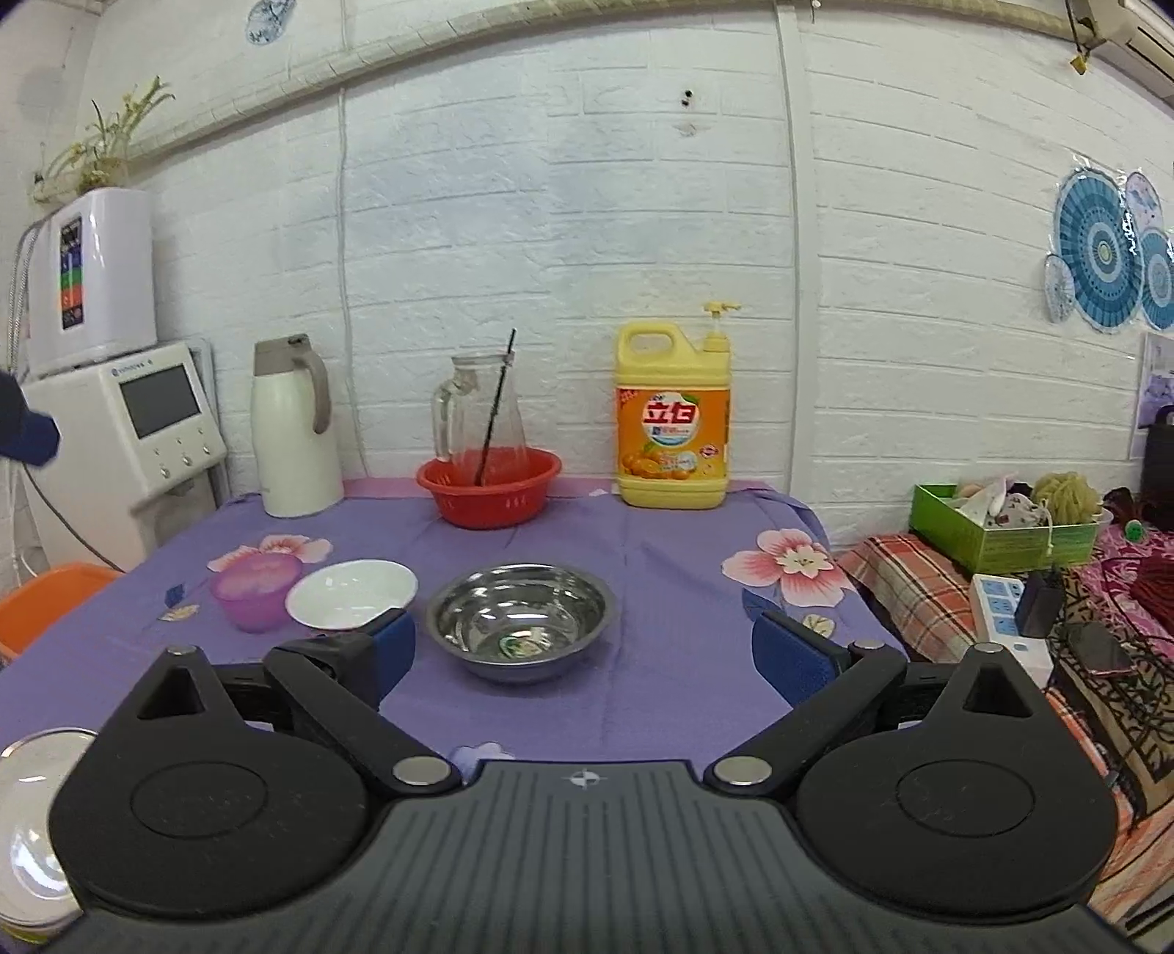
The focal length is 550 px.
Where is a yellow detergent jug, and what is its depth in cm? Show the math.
Position in the image: (670, 392)
Edge pixels: (666, 507), (678, 326)
Span in pixels = √((678 - 666)² + (507 - 326)²) = 181 px
Actual span ≈ 22.8 cm
Depth = focal length × actual span / span in pixels = 550 × 22.8 / 181 = 69.3 cm
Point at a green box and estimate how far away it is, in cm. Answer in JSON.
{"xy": [996, 551], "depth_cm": 58.8}
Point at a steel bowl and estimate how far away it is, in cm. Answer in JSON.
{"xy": [515, 624], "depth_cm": 44.4}
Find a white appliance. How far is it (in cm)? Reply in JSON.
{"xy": [140, 435], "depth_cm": 61.8}
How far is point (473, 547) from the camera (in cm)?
61.1
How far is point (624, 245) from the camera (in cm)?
70.6
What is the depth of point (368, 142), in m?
0.668
